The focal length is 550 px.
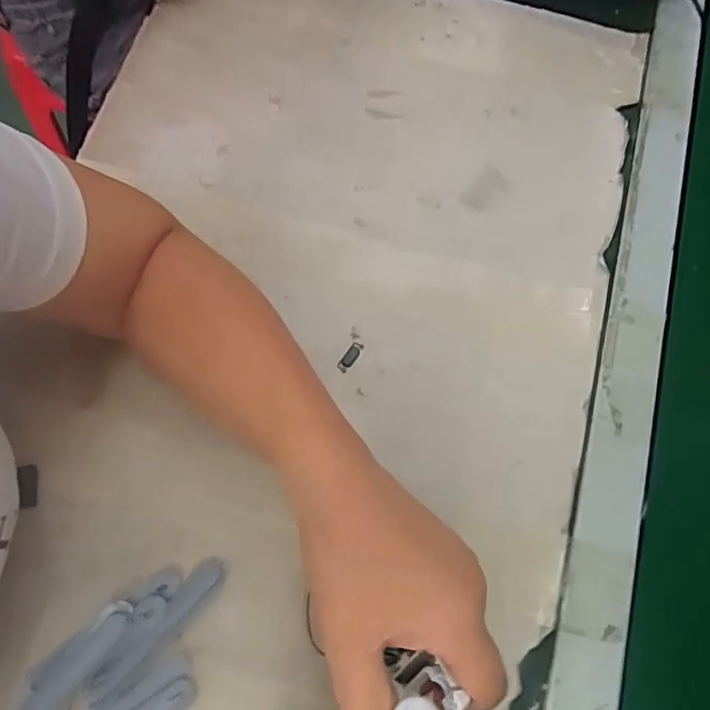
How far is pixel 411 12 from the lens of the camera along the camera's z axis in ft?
1.535

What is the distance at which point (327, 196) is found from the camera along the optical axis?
0.414m

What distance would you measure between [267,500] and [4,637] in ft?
0.539

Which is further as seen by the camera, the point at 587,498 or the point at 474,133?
the point at 474,133

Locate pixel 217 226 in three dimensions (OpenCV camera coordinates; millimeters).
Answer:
(-100, -93, 402)

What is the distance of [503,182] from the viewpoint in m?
0.423

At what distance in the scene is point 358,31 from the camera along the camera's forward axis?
0.458 metres

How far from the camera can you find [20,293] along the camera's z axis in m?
0.258

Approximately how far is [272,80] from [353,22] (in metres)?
0.092

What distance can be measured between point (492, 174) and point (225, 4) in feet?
0.866

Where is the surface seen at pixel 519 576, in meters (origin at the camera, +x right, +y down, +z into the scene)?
(0.102, 0.137, 0.343)

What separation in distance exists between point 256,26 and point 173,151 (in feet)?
0.436

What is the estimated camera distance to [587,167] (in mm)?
423

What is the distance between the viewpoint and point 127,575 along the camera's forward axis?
1.089 feet

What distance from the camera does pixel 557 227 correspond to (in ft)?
1.343

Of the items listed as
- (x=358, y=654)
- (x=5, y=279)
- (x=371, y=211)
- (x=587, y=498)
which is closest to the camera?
(x=358, y=654)

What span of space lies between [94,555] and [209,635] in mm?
84

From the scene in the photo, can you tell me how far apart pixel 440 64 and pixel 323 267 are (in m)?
0.212

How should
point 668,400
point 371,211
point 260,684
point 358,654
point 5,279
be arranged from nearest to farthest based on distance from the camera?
1. point 358,654
2. point 5,279
3. point 260,684
4. point 371,211
5. point 668,400

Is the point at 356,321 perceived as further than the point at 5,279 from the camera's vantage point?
Yes

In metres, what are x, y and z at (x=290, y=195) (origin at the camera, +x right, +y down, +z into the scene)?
(-0.048, -0.119, 0.411)

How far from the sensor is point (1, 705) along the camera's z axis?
308 millimetres
